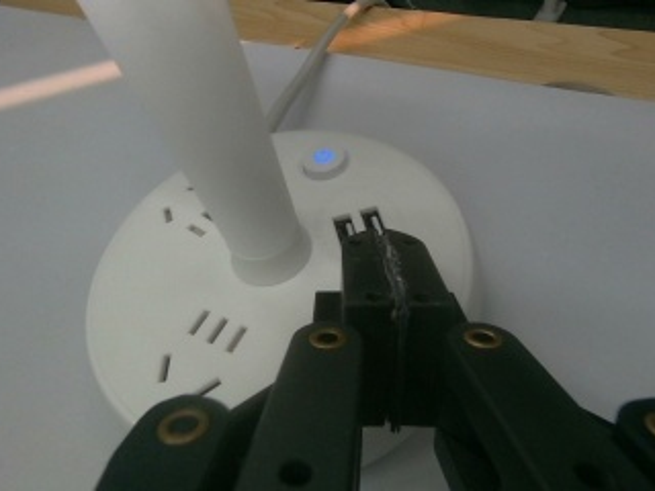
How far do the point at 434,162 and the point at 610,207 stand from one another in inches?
2.67

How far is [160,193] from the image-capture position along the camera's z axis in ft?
0.52

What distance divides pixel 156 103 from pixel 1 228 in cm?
17.3

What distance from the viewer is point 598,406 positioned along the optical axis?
0.393 feet

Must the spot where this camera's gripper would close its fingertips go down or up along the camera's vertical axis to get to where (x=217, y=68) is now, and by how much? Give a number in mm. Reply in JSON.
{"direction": "up", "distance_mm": 38}

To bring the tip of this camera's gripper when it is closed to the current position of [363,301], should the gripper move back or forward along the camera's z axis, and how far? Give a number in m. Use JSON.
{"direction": "back", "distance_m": 0.035}

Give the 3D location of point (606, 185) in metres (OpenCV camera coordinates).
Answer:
(0.107, -0.023, 0.167)

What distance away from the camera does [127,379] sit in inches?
4.56

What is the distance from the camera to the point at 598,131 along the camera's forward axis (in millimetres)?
185

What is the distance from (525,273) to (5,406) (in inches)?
7.08

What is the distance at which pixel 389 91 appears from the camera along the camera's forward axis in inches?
8.86

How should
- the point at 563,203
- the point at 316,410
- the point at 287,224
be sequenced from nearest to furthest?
the point at 316,410, the point at 287,224, the point at 563,203

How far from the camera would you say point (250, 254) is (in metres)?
0.12

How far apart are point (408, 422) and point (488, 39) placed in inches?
10.73

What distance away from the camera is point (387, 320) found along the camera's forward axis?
77mm

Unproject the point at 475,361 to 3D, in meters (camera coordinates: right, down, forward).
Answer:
(0.022, 0.017, 0.065)

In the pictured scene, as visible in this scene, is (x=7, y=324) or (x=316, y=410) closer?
(x=316, y=410)

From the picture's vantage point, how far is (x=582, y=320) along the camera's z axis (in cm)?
13.6

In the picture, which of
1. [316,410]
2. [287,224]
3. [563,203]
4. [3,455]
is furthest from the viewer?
[563,203]

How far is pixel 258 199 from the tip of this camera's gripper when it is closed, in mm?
33

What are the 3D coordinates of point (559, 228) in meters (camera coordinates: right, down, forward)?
(0.084, -0.006, 0.158)

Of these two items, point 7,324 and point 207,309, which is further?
point 7,324

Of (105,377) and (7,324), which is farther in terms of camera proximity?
(7,324)

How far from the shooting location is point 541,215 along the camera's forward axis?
162 millimetres

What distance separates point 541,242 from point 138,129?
0.20m

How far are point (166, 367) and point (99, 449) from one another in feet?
0.15

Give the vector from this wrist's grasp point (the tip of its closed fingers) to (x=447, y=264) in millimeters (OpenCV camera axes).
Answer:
(22, -1, 9)
